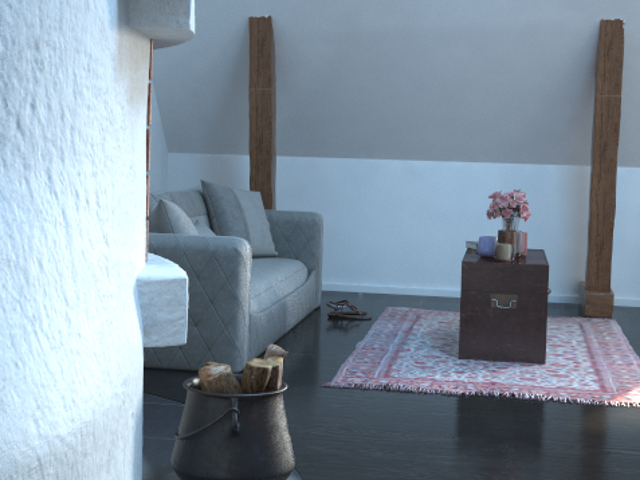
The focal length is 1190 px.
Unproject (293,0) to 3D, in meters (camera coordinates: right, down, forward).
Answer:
(-0.17, -1.53, 7.55)

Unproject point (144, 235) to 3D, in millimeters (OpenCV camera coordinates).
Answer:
(-546, -15, 3681)

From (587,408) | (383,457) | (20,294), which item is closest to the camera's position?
(20,294)

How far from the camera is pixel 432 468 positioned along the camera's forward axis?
13.0 feet

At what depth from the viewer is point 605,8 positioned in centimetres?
729

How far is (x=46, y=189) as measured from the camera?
9.22ft

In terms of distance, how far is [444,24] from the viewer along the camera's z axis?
24.7 ft

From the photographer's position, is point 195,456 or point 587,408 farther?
point 587,408

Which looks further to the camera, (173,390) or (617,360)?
(617,360)

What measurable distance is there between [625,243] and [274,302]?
3.02 meters

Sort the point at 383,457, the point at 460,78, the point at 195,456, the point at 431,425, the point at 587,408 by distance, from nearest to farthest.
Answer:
the point at 195,456 → the point at 383,457 → the point at 431,425 → the point at 587,408 → the point at 460,78

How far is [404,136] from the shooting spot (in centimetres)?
823

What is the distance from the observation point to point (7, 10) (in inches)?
105

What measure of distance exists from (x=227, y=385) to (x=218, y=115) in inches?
195

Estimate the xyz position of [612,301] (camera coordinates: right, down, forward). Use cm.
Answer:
(185, 38, 763)

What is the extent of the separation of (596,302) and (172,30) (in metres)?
4.88

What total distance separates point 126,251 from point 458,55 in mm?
4774

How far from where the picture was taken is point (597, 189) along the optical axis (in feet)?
24.9

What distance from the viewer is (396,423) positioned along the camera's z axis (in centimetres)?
458

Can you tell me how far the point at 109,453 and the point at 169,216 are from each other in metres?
2.77

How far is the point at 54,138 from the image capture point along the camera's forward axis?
285 cm

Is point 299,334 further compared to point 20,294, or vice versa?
point 299,334

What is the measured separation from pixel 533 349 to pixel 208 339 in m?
1.65
